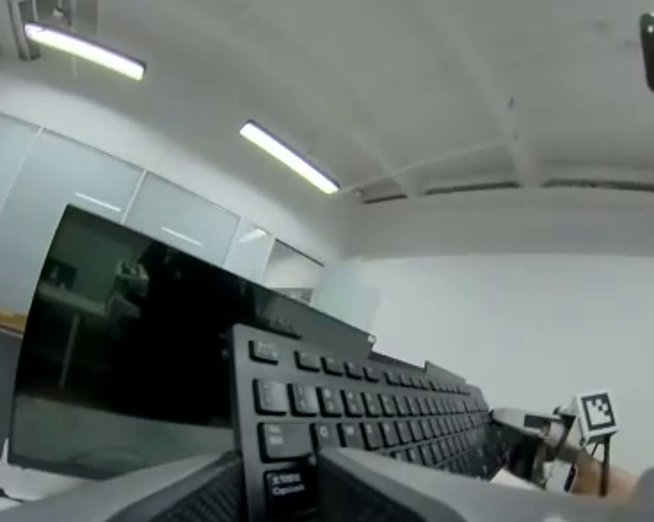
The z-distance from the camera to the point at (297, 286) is 3.6 metres.
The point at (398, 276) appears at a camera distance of 3.3 metres.
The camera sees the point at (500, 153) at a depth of 2.8 metres.
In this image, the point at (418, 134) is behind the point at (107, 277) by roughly 2.7 metres.
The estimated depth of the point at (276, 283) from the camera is 3.4 metres.
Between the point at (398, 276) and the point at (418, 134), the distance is 1.6 metres.
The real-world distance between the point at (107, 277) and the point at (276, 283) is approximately 3.2 metres.
